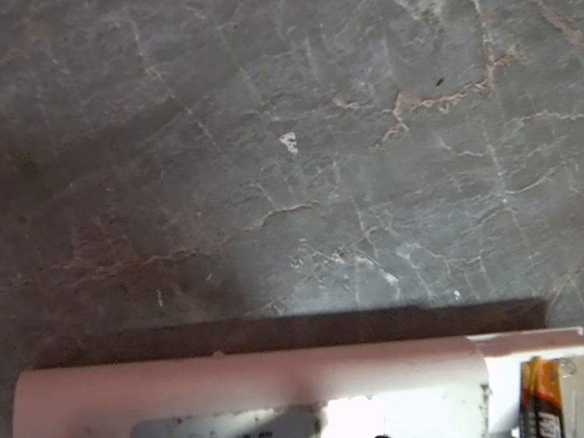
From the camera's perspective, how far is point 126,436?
0.098 meters

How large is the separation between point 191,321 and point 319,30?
8.0cm

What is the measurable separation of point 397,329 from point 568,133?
0.078 meters

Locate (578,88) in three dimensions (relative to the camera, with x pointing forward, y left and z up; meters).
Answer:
(0.154, -0.086, 0.038)

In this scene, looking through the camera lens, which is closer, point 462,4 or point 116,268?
point 116,268

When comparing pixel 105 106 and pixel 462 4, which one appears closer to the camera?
pixel 105 106

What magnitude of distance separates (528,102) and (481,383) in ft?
0.255

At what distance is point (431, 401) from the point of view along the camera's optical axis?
0.125m

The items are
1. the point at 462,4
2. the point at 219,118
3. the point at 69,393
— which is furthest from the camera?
the point at 462,4

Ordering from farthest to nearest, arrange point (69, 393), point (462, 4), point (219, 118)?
point (462, 4), point (219, 118), point (69, 393)

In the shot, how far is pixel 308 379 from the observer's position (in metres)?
0.114

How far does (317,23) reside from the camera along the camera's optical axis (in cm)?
12.2

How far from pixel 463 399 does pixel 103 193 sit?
0.105 meters

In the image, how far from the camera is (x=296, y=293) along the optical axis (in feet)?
0.416

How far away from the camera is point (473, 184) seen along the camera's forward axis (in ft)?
0.470

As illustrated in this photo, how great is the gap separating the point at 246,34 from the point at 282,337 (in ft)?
0.250

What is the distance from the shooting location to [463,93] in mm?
140

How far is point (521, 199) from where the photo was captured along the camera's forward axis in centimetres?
15.0

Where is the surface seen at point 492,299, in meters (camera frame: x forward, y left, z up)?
(0.149, -0.059, -0.022)

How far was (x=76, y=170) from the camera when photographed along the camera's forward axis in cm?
10.4

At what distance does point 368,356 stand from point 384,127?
58 mm

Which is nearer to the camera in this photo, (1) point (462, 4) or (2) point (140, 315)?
(2) point (140, 315)

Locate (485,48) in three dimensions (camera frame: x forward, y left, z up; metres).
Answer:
(0.141, -0.054, 0.047)
